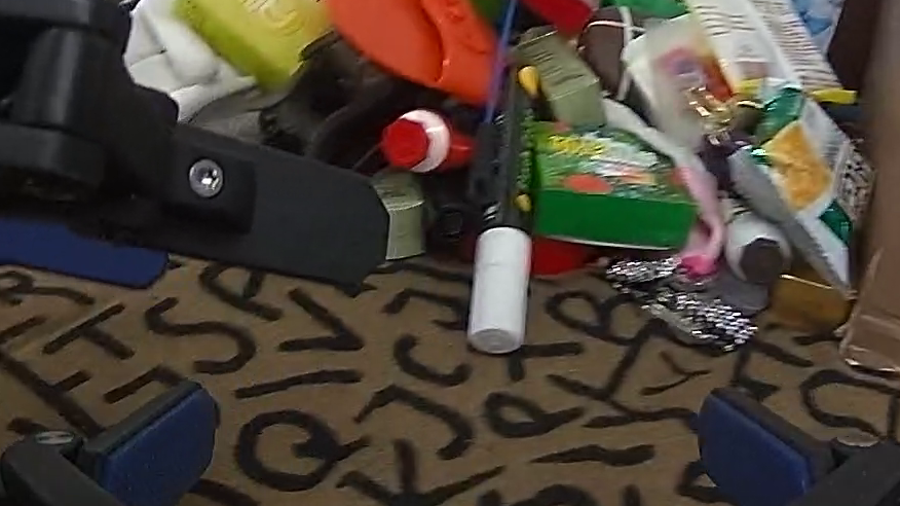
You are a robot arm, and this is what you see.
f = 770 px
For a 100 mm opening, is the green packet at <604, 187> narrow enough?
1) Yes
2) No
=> 1)
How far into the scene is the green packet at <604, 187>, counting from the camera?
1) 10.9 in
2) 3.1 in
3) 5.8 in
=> 1)
